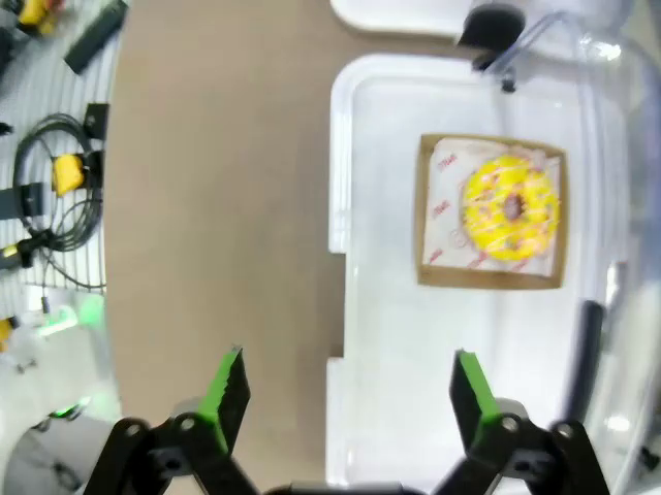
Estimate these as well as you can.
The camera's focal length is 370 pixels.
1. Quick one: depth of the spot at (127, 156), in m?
0.36 meters
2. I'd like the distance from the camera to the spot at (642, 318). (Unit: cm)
31 centimeters
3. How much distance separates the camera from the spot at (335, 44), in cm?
33 centimeters
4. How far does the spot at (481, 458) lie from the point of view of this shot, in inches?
3 inches
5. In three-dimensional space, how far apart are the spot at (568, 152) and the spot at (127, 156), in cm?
46 centimeters
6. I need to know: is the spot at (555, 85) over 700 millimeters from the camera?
no
